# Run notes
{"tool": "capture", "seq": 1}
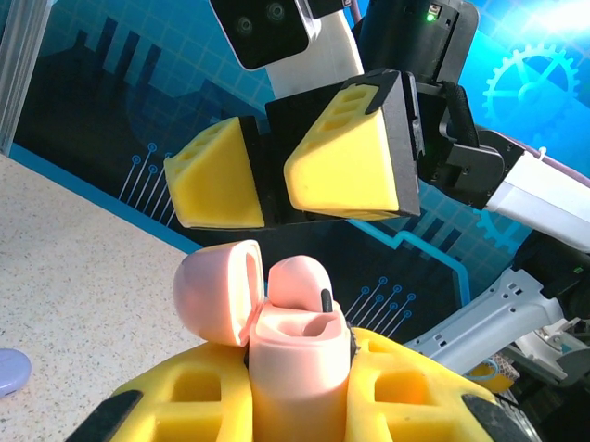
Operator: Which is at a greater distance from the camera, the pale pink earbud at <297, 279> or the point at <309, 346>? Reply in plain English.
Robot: The pale pink earbud at <297, 279> is further.
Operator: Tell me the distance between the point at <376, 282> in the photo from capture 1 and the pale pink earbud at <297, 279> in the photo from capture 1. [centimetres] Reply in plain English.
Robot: Estimated: 69.8 centimeters.
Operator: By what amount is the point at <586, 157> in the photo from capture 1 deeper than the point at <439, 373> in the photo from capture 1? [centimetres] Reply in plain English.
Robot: It's 57.0 centimeters deeper.
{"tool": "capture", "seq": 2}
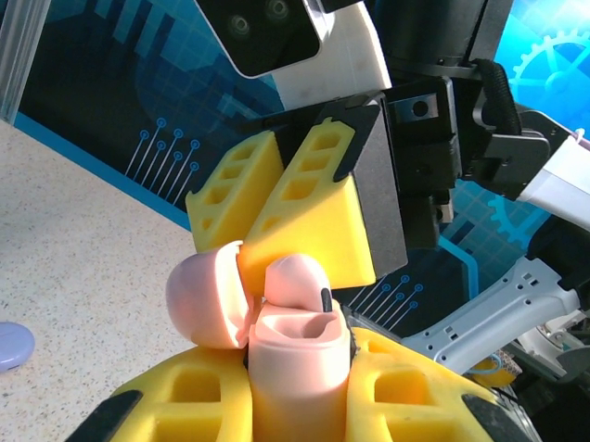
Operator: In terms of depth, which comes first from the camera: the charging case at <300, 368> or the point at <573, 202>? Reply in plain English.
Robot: The charging case at <300, 368> is in front.
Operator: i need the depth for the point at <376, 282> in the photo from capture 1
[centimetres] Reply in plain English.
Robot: The point at <376, 282> in the photo from capture 1 sits about 75.6 centimeters away.
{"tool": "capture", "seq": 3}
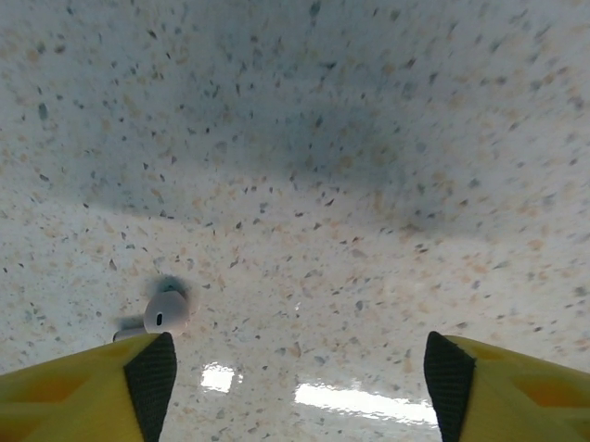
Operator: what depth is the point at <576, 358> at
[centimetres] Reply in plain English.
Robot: Somewhere near 12.5 centimeters.
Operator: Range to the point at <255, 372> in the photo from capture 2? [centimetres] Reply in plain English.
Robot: 6.6 centimeters from the camera.
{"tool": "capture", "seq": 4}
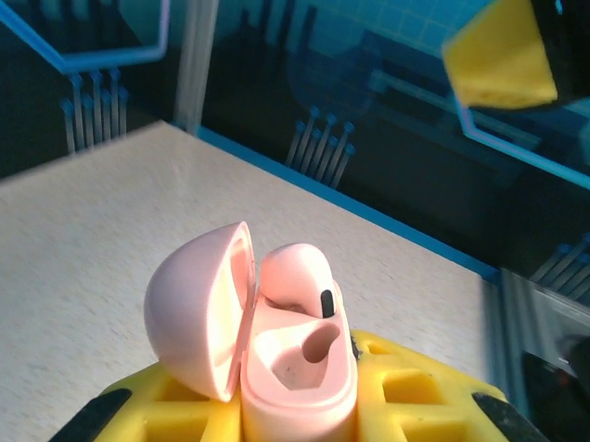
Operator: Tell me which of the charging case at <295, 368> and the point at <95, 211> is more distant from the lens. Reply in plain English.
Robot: That's the point at <95, 211>.
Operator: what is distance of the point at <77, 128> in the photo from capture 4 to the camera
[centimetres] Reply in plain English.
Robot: 57.6 centimeters or so.
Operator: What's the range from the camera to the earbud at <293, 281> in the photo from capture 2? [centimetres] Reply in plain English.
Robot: Its depth is about 8.5 centimeters.
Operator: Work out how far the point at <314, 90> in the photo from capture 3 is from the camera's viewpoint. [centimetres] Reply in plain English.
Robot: That's 11.2 centimeters.
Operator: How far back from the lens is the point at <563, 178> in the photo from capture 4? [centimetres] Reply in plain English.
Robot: About 58.7 centimeters from the camera.
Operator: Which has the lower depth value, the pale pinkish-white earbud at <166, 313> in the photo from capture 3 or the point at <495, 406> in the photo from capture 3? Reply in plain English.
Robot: The point at <495, 406> in the photo from capture 3, it seems.
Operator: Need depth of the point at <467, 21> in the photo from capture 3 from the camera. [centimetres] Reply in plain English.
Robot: Estimated at 10.5 centimeters.
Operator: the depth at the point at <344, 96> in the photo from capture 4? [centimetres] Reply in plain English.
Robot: About 66.8 centimeters from the camera.
